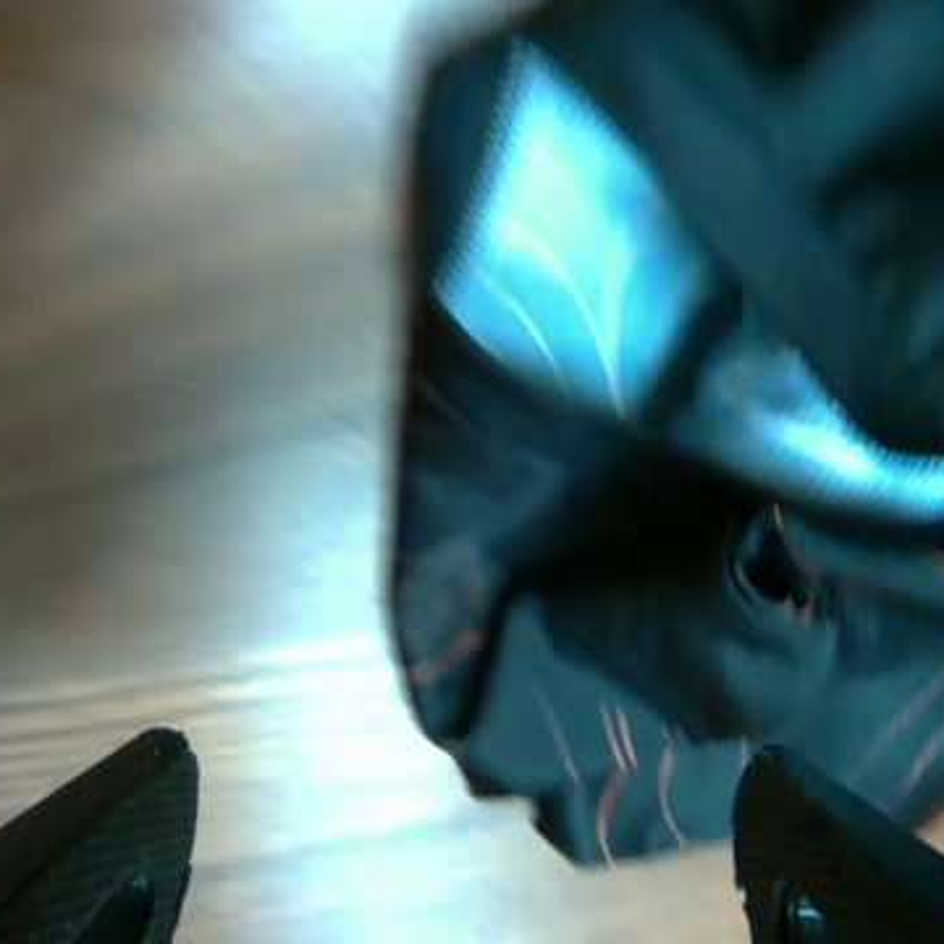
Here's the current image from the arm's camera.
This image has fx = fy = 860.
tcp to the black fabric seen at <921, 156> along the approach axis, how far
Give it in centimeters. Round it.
The forward distance from the fingertips along the gripper's axis to the black fabric seen at <921, 156> is 11cm.
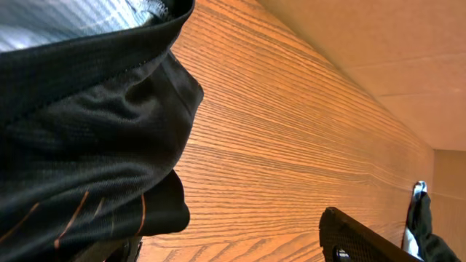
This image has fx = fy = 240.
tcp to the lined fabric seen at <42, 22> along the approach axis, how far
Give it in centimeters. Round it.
The forward distance from the fingertips along the gripper's axis to the lined fabric seen at <42, 22> is 8cm.
